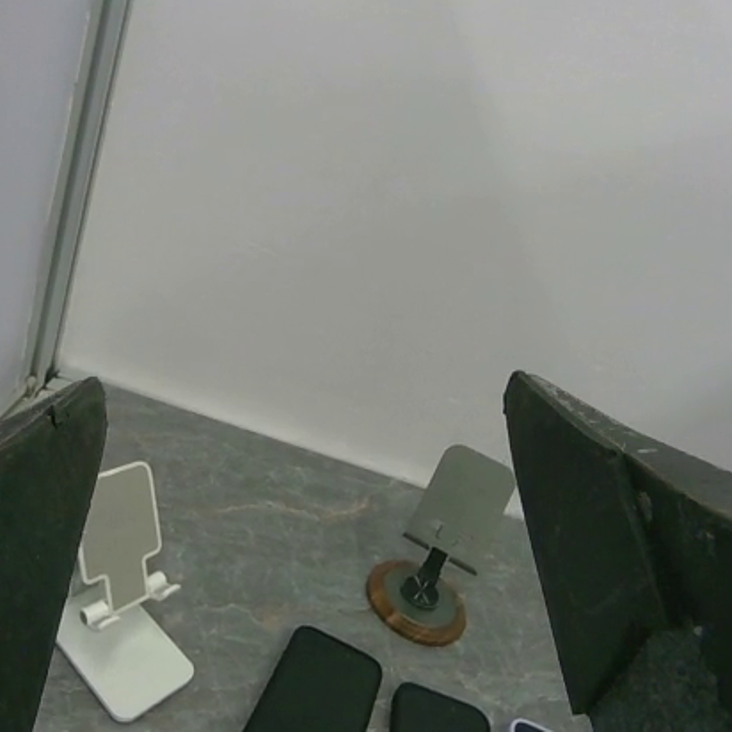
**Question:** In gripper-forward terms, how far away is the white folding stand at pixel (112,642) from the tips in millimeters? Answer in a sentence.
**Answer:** In the pointing direction, the distance still to close between the jaws and the white folding stand is 48 millimetres.

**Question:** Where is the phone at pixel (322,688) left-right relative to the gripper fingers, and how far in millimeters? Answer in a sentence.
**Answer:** The TCP must translate sideways to align with the phone at pixel (322,688), by 8 millimetres to the right.

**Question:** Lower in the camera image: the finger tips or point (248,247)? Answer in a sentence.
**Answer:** The finger tips are lower in the camera image.

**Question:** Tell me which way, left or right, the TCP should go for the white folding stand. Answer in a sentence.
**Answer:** With the gripper as reference, the white folding stand sits to the left.

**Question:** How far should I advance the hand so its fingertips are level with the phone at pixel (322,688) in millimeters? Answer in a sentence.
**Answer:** Moving straight along its axis, the tool tip reaches the level of the phone at pixel (322,688) after 27 millimetres.

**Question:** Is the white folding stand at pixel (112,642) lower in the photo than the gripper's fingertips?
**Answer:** Yes.

